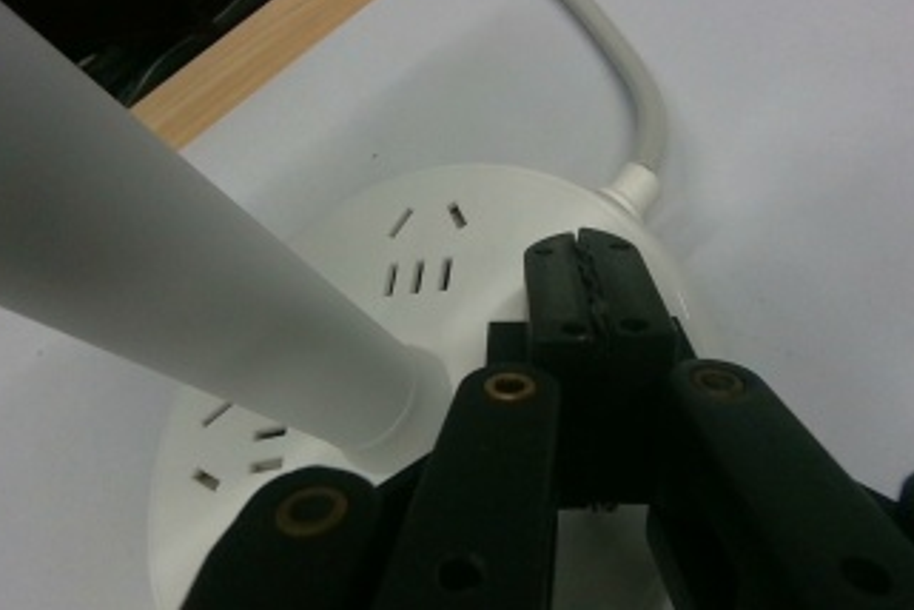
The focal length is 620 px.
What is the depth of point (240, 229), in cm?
7.4
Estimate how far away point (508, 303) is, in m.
0.11
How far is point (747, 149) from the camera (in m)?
0.15
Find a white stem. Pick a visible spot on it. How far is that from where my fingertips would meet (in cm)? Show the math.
Where the fingertips would meet: pixel (571, 309), depth: about 11.4 cm
White stem: pixel (126, 252), depth: about 6.2 cm
Ahead = object depth - fingertip depth = 6.2 - 11.4 = -5.2 cm
Right of the fingertips: about -4.9 cm
Down from the fingertips: about -0.9 cm
Straight-line distance = sqrt(ahead^2 + right^2 + down^2) = sqrt((-5.2)^2 + (-4.9)^2 + (-0.9)^2) = 7.2 cm
